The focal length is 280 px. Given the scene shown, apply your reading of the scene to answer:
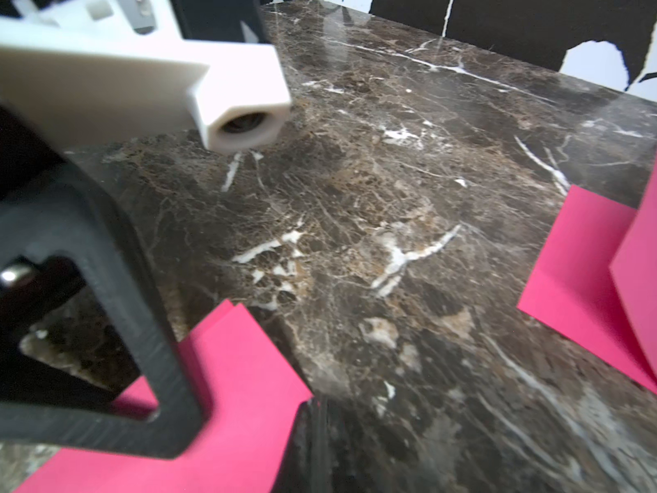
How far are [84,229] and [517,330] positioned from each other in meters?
0.163

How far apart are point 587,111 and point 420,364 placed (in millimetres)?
299

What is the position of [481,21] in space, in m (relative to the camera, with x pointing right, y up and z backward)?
(0.200, 0.275, -0.381)

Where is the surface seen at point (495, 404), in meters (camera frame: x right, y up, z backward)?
(0.064, -0.057, -0.109)

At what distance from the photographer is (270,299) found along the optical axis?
12.9cm

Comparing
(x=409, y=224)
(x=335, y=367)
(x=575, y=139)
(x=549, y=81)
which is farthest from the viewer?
(x=549, y=81)

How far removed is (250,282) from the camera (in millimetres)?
134

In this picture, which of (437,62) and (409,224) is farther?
(437,62)

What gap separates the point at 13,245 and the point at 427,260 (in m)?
0.153

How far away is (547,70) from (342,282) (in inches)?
14.43

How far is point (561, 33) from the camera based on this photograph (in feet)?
1.099

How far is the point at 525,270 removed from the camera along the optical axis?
150 millimetres

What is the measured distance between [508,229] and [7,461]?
24.0 cm

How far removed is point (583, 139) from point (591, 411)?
21.6 centimetres

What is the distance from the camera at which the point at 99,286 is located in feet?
0.217

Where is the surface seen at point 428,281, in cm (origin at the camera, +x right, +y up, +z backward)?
(5.0, -1.7, -14.1)

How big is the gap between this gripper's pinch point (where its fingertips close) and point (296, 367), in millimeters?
20

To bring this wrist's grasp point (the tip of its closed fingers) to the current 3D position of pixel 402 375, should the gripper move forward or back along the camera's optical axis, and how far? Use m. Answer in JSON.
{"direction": "forward", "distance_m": 0.019}

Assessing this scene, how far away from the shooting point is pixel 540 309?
13.5 centimetres

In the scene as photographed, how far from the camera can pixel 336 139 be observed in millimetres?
219

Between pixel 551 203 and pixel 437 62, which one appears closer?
pixel 551 203

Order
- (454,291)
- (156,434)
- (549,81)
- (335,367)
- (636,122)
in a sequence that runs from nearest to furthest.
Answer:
(156,434) < (335,367) < (454,291) < (636,122) < (549,81)

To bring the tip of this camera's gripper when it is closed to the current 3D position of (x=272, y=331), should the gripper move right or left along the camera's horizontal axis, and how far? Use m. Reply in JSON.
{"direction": "left", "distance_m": 0.020}

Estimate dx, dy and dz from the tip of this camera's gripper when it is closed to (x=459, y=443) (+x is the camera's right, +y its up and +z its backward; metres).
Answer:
(0.051, -0.013, -0.006)

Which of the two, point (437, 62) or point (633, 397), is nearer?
point (633, 397)

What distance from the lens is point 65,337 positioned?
11.0 centimetres

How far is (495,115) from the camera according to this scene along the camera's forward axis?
256mm
